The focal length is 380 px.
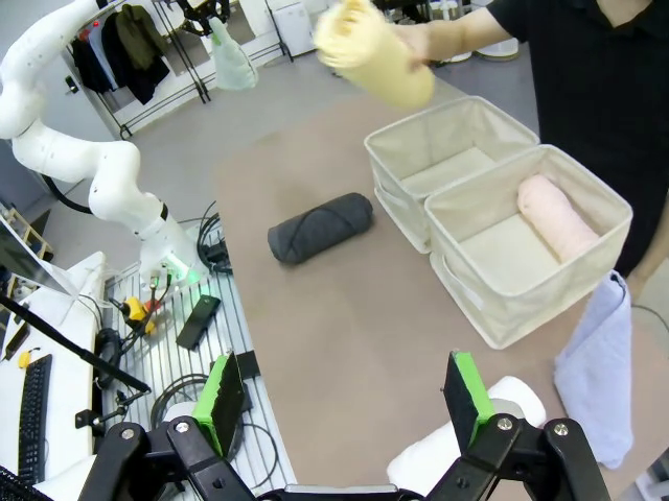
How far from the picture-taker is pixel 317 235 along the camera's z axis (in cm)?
71.6

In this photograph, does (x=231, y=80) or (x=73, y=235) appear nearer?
(x=231, y=80)

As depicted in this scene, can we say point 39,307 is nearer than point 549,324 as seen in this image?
No

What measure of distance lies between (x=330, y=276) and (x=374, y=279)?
0.085m

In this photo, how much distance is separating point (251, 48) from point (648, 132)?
4.183 meters

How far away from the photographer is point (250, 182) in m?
0.976

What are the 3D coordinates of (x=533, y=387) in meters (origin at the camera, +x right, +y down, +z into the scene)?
(0.288, 0.187, 0.482)

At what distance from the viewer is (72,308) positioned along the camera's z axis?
1.010m

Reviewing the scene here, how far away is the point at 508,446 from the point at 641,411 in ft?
1.768

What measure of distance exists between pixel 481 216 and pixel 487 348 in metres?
0.235

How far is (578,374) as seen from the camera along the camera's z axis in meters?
0.407

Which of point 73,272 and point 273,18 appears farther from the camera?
point 273,18

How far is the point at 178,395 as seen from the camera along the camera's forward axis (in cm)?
78.5

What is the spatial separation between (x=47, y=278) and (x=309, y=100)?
8.739ft

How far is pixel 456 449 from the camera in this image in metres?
0.402

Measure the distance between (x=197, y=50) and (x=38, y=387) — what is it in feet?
12.416

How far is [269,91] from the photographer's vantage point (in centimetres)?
338.1

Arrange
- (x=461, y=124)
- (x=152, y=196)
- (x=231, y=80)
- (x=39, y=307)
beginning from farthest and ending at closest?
(x=39, y=307) → (x=152, y=196) → (x=231, y=80) → (x=461, y=124)

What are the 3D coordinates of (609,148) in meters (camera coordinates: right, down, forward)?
(0.468, -0.190, 0.511)

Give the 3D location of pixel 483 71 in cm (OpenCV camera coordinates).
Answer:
(120.8, -154.6, 270.0)

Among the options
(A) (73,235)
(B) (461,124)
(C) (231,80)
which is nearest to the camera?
(B) (461,124)

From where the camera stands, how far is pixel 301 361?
0.619 meters

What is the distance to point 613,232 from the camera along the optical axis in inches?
16.99
